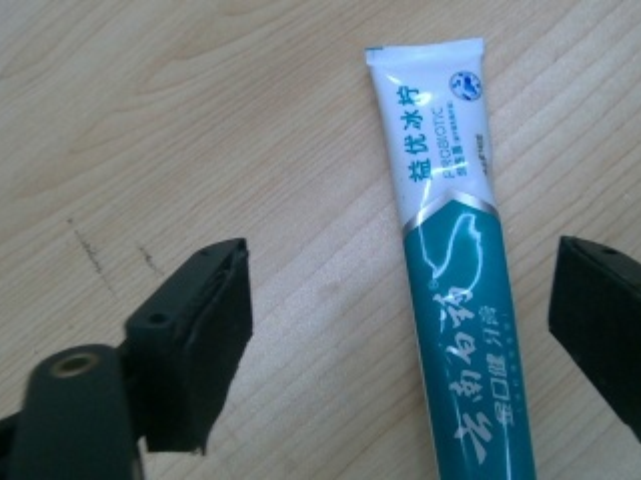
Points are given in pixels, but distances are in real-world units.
### Based on this photo, what's the distance between point (395, 129) and point (387, 209)? No need to be exact.
3 cm

### Need depth of point (53, 35) from the camera. No need to be exact.
21 cm

### What is the direct line distance between point (571, 53) and point (573, 421)? No need to be exact.
14 cm

### What's the length of the vector from point (487, 219) to point (353, 283)? No need to be exact.
6 cm

### What distance separates point (353, 283) from the camera? No need to be exact.
17 cm

### Which is farther from the spot the photo was taken from, point (387, 209) or point (487, 219)?
point (387, 209)

### does the camera sit more than 8 cm from point (395, 129)
Reply YES or NO.
YES

### How far from the camera would you say point (571, 53) is? No need to be exact.
16 cm

